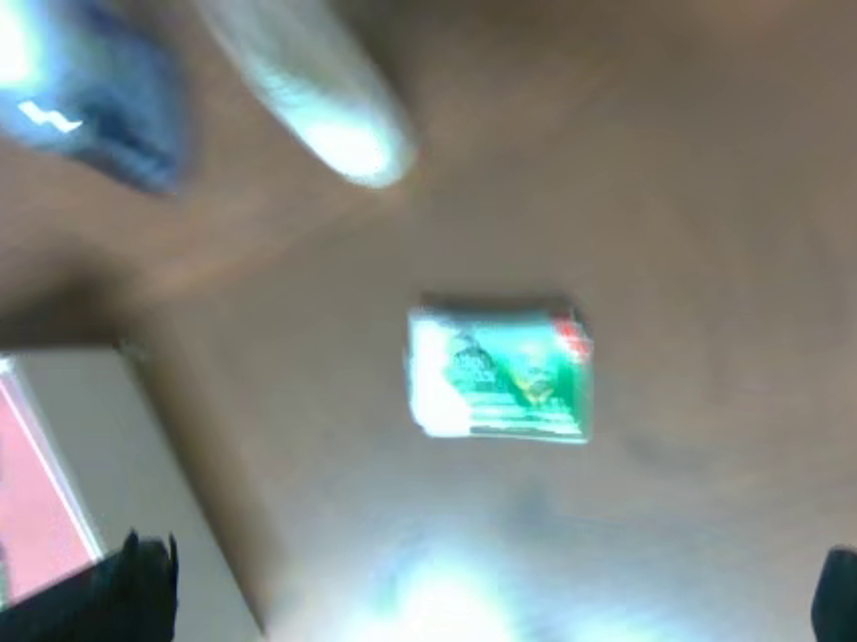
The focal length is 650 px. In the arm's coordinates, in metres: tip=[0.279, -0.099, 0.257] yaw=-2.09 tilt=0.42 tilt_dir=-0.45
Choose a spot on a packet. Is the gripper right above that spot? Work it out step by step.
Packet: pixel (498, 376)
Where the gripper would land: (510, 423)
Offset right in the picture ≈ -0.006 m
Offset up in the picture ≈ 0.025 m
Picture right, in the arm's axes = (cos(yaw), sin(yaw)) = (cos(-2.09), sin(-2.09)) = (-0.496, -0.868)
Picture up, in the arm's axes = (-sin(yaw), cos(yaw)) = (0.868, -0.496)
Move = offset right × picture right + offset up × picture up = -0.006 × (-0.496, -0.868) + 0.025 × (0.868, -0.496) = (0.025, -0.007) m
Target = tip + move = (0.279, -0.099) + (0.025, -0.007) = (0.304, -0.106) m
Distance to move = √(0.025² + (-0.007)²) = 0.026 m
Lined up (within 0.02 m)? 0.026 ≥ 0.02, so no
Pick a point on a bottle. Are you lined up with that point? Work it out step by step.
Bottle: pixel (77, 81)
Where the gripper would land: (510, 423)
Offset right in the picture ≈ -0.189 m
Offset up in the picture ≈ 0.156 m
Picture right, in the arm's axes = (cos(yaw), sin(yaw)) = (cos(-2.09), sin(-2.09)) = (-0.496, -0.868)
Picture up, in the arm's axes = (-sin(yaw), cos(yaw)) = (0.868, -0.496)
Move = offset right × picture right + offset up × picture up = -0.189 × (-0.496, -0.868) + 0.156 × (0.868, -0.496) = (0.229, 0.087) m
Target = tip + move = (0.279, -0.099) + (0.229, 0.087) = (0.508, -0.012) m
Distance to move = √(0.229² + 0.087²) = 0.245 m
Lined up (within 0.02 m)? 0.245 ≥ 0.02, so no
